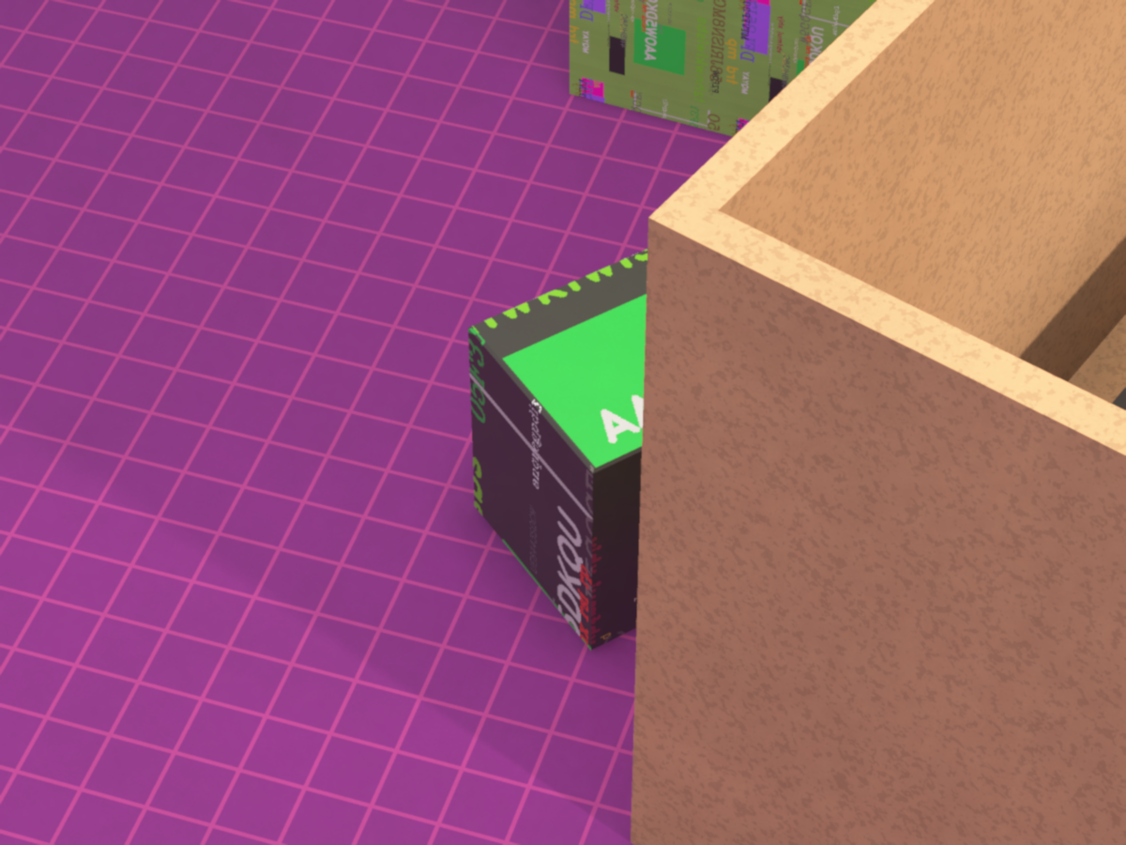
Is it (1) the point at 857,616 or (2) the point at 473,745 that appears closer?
(1) the point at 857,616

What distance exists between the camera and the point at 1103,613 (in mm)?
558

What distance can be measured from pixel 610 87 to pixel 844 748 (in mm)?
337

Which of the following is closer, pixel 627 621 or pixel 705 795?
pixel 705 795

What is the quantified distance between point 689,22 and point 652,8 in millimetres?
12

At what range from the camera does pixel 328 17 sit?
37.81 inches

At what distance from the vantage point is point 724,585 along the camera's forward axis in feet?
2.08

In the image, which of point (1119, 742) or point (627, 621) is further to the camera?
point (627, 621)

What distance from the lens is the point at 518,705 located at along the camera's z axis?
762mm

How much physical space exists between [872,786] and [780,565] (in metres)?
0.07

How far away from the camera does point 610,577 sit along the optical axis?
75.6cm

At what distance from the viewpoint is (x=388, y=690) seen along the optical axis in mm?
765

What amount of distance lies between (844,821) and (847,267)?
0.426 feet

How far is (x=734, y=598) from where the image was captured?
0.64 meters

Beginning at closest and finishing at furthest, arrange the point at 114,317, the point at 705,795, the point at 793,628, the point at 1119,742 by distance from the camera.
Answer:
the point at 1119,742 → the point at 793,628 → the point at 705,795 → the point at 114,317

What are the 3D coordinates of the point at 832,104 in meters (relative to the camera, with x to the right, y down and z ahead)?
(0.057, -0.067, 0.597)

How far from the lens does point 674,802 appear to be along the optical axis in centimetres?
70.6

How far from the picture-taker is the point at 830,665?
2.057ft

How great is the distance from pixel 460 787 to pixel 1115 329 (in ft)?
0.84

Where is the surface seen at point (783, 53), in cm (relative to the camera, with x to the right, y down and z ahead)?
(6.9, -11.5, 88.5)

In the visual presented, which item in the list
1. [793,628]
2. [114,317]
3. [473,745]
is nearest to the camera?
[793,628]

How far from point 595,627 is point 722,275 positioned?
21.9 centimetres

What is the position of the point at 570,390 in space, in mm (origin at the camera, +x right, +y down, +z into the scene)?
(2, -8, 740)
